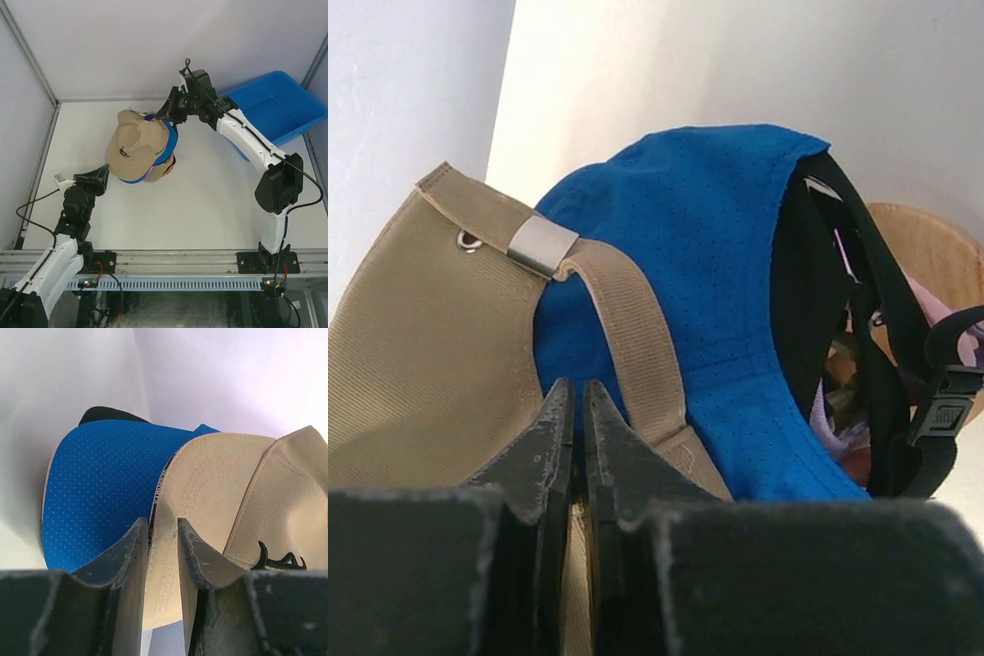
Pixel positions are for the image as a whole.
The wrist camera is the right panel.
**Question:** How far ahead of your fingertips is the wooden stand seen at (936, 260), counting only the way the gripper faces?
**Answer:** about 13.9 centimeters

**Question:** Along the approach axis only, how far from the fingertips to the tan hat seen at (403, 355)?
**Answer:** about 1.5 centimeters

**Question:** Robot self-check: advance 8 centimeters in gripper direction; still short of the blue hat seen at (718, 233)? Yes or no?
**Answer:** no

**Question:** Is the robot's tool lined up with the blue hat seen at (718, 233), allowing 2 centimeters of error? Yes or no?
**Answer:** no

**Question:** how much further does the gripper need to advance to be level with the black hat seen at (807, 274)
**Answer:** about 3.0 centimeters

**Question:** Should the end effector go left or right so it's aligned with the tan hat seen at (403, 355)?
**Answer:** left

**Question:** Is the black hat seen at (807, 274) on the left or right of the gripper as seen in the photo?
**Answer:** right

